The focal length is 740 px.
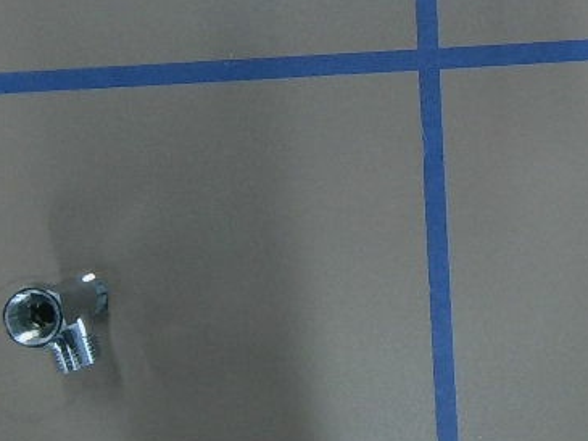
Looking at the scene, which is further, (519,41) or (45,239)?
(45,239)

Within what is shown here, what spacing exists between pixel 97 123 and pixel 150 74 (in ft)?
0.113

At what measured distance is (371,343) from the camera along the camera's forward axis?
0.358 meters

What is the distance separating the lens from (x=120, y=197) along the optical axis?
36.8 centimetres

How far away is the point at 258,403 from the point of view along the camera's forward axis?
366 millimetres

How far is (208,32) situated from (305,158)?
0.075 meters

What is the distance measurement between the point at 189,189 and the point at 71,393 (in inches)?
4.50

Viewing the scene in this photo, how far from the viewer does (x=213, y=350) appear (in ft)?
1.205

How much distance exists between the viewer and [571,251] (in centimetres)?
34.4

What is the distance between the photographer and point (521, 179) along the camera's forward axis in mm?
345

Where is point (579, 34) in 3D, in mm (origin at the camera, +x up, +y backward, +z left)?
(88, -337, -135)

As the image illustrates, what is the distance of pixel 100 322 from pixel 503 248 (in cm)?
19.7

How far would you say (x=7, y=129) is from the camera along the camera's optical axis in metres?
0.371

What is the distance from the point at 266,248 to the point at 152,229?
56 millimetres

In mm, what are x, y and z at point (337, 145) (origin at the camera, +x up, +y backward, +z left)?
(36, -354, -21)

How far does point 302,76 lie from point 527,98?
10.8 centimetres

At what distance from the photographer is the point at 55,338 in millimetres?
319

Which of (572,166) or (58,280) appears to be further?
(58,280)

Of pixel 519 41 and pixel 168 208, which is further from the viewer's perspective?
pixel 168 208

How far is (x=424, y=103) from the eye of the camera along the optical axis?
0.348 metres

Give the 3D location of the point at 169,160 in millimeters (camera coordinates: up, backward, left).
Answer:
(29, -364, 59)
